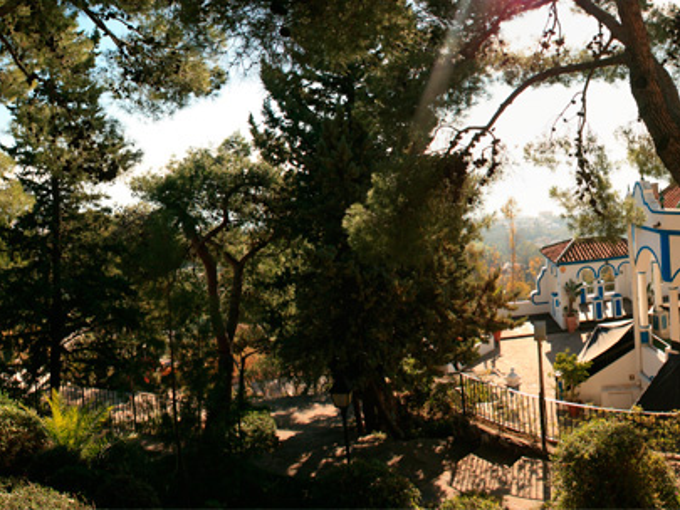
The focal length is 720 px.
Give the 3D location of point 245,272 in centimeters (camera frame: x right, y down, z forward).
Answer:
(-190, 36, 1460)

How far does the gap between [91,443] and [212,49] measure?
182 inches

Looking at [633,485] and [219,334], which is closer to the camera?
[633,485]

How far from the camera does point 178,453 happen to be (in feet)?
26.7

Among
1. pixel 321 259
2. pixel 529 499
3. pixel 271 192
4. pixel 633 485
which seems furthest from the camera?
pixel 271 192

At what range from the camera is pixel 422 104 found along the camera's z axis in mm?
5952

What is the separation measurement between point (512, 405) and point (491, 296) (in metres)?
1.99

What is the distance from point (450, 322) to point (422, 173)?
5438 mm

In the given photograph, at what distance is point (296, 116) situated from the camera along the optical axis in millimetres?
12079

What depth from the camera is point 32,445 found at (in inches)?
311

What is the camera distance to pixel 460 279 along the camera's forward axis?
11.5 m

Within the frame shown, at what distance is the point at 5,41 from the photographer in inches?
329

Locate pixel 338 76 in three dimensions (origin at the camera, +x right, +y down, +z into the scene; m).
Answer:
(-0.03, -2.99, 12.06)

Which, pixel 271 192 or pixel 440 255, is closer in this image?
pixel 440 255

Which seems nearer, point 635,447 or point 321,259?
point 635,447

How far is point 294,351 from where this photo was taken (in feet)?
35.7

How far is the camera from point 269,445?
34.5 ft

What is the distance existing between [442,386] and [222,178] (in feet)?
18.2

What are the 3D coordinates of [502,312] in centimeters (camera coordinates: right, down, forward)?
(531, 188, 2346)

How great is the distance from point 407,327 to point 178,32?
5206mm

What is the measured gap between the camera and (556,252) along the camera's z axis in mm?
24537

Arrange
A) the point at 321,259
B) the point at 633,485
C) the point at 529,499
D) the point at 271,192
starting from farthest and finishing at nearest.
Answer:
the point at 271,192 → the point at 321,259 → the point at 529,499 → the point at 633,485

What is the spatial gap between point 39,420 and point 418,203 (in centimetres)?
523
